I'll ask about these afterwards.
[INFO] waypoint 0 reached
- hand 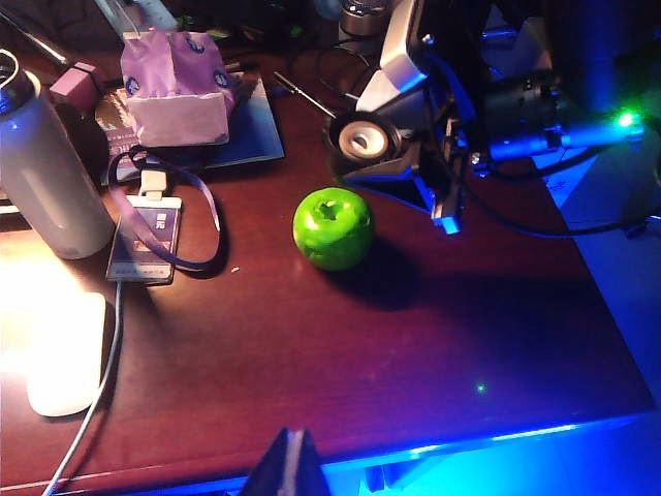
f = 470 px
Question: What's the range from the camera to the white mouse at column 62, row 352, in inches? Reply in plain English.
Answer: By my estimate, the white mouse at column 62, row 352 is 16.1 in from the camera.

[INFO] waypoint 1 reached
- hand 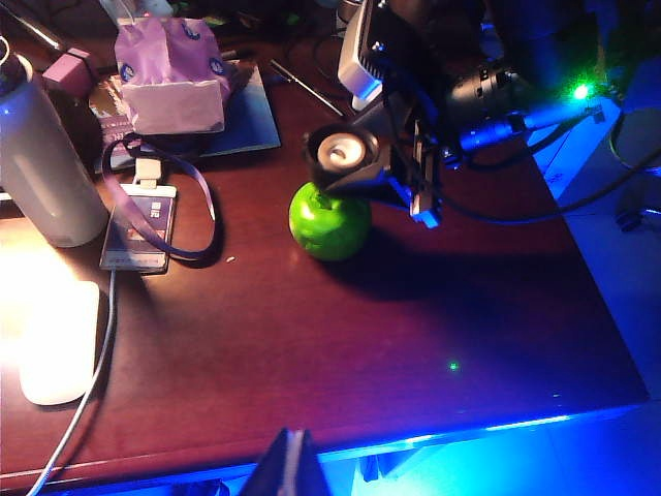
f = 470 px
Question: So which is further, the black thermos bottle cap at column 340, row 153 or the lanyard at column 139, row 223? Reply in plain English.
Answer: Comparing the lanyard at column 139, row 223 and the black thermos bottle cap at column 340, row 153, the more distant object is the lanyard.

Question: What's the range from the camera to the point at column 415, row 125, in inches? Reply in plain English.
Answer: The point at column 415, row 125 has a depth from the camera of 13.6 in.

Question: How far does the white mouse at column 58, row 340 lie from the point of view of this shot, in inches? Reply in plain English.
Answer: Relative to the camera, the white mouse at column 58, row 340 sits at a depth of 16.0 in.

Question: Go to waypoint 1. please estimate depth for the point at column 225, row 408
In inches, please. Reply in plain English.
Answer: The point at column 225, row 408 has a depth from the camera of 15.8 in.

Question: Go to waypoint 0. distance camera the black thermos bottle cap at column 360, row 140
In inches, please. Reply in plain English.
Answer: Measured from the camera, the black thermos bottle cap at column 360, row 140 is 15.3 in away.

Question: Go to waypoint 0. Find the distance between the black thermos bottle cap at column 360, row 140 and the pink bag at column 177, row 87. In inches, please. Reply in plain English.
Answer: The real-world distance between the black thermos bottle cap at column 360, row 140 and the pink bag at column 177, row 87 is approximately 8.9 in.

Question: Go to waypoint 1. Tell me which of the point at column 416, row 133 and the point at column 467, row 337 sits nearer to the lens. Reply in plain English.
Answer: Measured from the camera, the closer of the point at column 416, row 133 and the point at column 467, row 337 is the point at column 416, row 133.

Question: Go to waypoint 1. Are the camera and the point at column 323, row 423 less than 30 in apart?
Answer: Yes

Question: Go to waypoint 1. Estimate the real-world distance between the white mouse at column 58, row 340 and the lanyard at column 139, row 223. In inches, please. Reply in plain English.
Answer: Straight-line distance, the white mouse at column 58, row 340 to the lanyard at column 139, row 223: 5.3 in.

